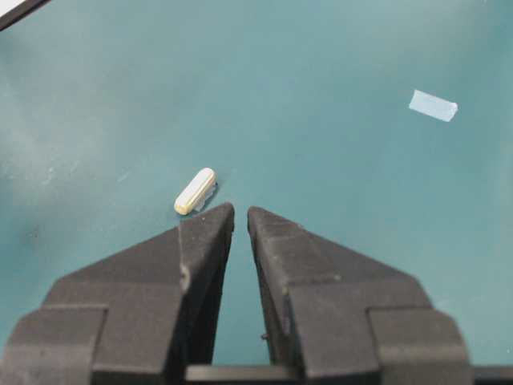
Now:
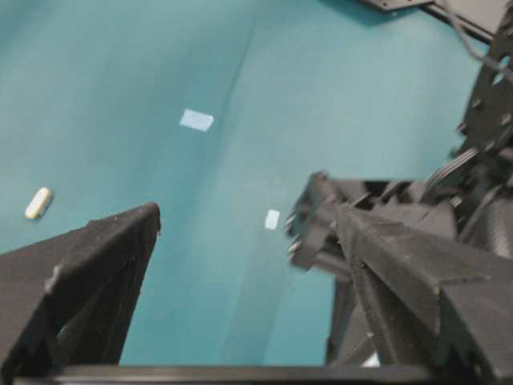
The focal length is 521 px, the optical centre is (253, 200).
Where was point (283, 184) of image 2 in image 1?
out of view
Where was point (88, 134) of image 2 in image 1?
[274, 106]
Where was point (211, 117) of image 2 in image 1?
[454, 105]
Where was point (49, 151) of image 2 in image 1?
[216, 122]
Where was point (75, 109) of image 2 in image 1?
[256, 72]
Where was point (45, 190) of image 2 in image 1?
[207, 172]
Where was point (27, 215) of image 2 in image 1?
[177, 207]
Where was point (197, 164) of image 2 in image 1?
[443, 166]
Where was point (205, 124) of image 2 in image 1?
[446, 112]
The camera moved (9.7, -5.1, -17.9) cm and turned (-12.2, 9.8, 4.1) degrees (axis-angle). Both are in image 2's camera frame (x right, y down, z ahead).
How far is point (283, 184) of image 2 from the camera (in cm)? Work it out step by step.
Match in image 1: out of view, so can't triangulate
Depth ~ 47.4 cm
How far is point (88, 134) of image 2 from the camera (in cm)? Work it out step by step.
Match in image 1: (274, 106)
Lens distortion: small
Corrected for the turn = (274, 106) rotated by (12.2, -9.8, -4.1) degrees = (171, -15)
Disparity in y = -15 - 134 = -149 px
Pixels from centre = -15 - 200 = -215 px
Depth = (focal length * move down - pixels from centre * move ahead) / disparity = (521 * (-5.1) - (-215) * (-17.9)) / (-149) = (-2657.1 - 3848.5) / (-149) = -6505.6 / (-149) = 43.7 cm
